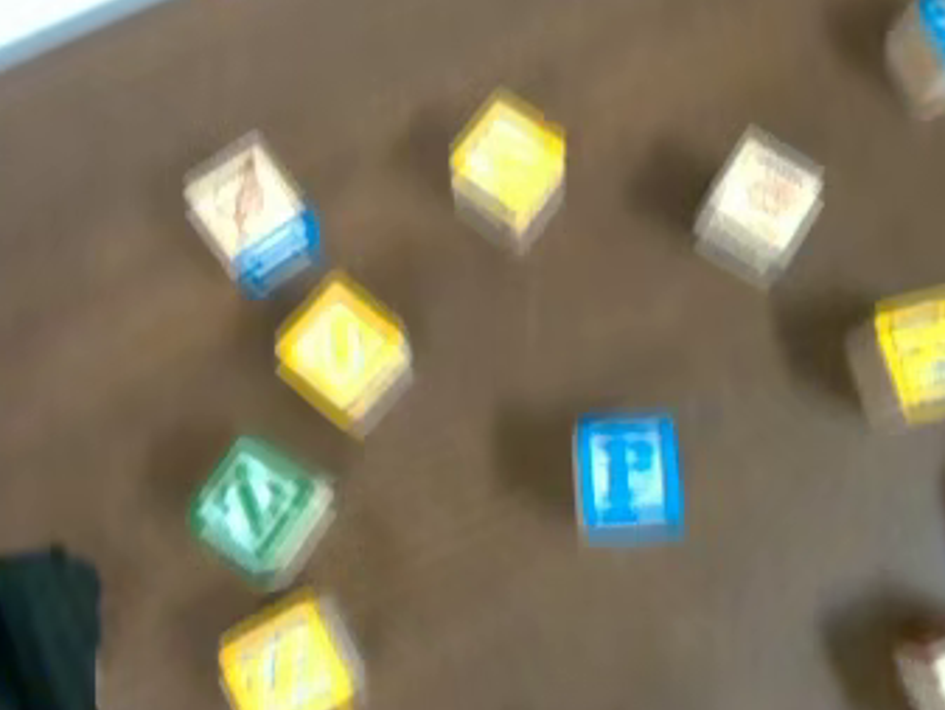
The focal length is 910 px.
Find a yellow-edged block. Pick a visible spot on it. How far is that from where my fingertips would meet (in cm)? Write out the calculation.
Where the fingertips would meet: pixel (536, 590), depth: about 9.5 cm
Yellow-edged block: pixel (293, 674), depth: about 26.9 cm
Forward = object depth - fingertip depth = 26.9 - 9.5 = 17.4 cm
Right of the fingertips: about -7.4 cm
Down from the fingertips: about 8.7 cm
Straight-line distance = sqrt(forward^2 + right^2 + down^2) = sqrt(17.4^2 + (-7.4)^2 + 8.7^2) = 20.8 cm
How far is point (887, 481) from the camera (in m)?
0.321
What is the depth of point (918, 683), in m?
0.284
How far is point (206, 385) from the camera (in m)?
0.327
